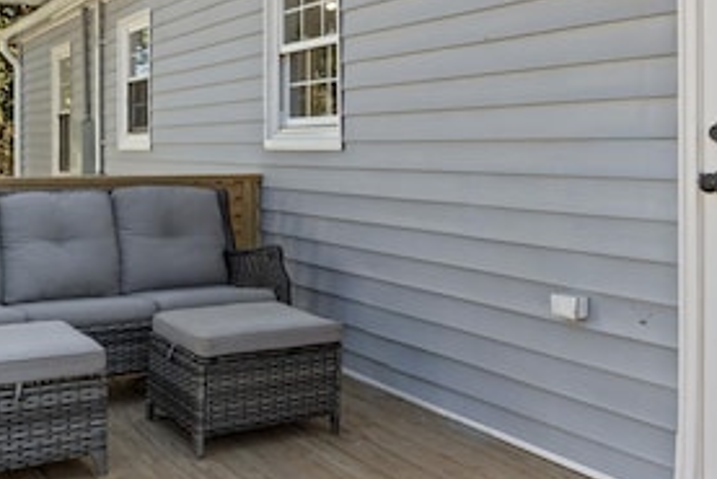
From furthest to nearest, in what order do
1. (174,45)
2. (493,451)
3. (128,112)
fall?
1. (128,112)
2. (174,45)
3. (493,451)

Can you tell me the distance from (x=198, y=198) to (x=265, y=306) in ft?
3.74

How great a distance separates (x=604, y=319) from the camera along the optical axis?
3.36m

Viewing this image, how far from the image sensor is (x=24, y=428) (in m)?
3.28

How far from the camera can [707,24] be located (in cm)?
287

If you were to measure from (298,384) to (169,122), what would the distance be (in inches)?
163

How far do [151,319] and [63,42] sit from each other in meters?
6.87

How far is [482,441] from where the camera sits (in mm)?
3839

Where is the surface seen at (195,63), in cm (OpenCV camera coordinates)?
(-122, -132, 679)

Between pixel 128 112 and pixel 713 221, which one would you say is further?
pixel 128 112

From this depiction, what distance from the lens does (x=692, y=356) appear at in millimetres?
3021

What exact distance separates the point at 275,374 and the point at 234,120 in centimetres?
291

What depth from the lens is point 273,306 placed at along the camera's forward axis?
160 inches

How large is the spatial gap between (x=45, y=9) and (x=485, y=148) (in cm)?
761

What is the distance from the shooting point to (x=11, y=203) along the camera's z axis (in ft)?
14.7

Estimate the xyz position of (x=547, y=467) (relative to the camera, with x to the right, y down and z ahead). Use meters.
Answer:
(0.70, 0.84, 3.54)

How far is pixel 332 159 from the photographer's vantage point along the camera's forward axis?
16.5ft

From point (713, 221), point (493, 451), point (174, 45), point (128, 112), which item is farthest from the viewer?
point (128, 112)

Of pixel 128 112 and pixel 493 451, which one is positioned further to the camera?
pixel 128 112

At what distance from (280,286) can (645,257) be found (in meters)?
2.27

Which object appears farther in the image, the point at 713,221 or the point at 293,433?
the point at 293,433

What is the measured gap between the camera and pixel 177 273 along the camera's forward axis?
4.73 meters

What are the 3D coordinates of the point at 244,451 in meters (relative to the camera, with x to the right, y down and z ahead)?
(-0.45, 0.82, 3.70)
